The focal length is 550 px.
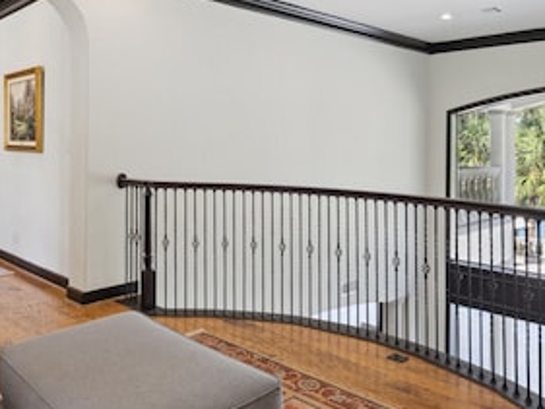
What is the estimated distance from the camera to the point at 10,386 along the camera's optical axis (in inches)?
88.4

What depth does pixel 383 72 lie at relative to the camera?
6.60m

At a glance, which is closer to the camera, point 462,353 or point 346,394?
point 346,394

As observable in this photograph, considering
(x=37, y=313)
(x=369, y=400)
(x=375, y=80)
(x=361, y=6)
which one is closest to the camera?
(x=369, y=400)

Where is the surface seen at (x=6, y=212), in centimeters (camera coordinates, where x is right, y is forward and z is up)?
(-281, 632, -5)

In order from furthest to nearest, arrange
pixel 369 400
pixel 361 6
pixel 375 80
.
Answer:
pixel 375 80, pixel 361 6, pixel 369 400

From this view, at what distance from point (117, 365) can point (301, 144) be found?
4048 millimetres

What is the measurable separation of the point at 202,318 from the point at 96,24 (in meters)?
2.38

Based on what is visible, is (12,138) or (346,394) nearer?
(346,394)

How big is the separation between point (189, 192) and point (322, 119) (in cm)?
184

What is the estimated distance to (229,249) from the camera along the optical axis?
5.37m

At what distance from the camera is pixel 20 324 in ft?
13.6

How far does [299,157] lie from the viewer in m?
5.85

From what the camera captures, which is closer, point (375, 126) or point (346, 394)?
point (346, 394)

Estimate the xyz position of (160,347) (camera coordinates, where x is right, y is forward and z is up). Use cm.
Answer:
(-42, 223, -54)

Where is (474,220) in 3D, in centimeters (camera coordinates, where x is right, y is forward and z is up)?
(323, 838, -24)

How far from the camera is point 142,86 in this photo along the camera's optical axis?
4.61 metres

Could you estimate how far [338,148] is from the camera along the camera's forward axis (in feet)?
20.4

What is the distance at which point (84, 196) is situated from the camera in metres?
4.42

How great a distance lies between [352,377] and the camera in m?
3.12

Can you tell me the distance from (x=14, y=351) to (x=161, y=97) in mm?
2837

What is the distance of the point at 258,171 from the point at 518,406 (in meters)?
3.39

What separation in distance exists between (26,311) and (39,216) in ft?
4.61
